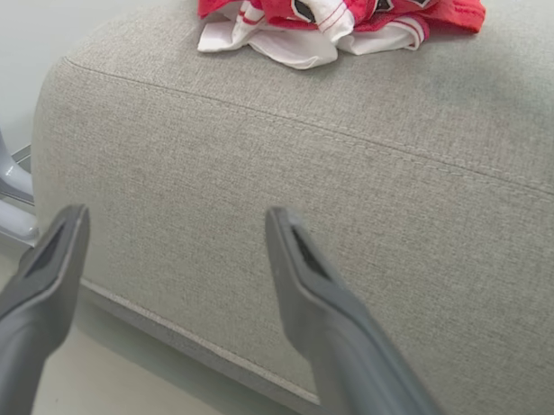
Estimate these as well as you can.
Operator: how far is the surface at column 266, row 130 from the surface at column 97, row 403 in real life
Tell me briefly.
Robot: Best guess: 12.9 in.
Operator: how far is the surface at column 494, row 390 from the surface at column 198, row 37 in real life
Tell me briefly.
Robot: Best guess: 11.9 in.
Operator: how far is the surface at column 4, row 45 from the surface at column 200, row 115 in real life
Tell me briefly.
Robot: Best guess: 16.6 in.
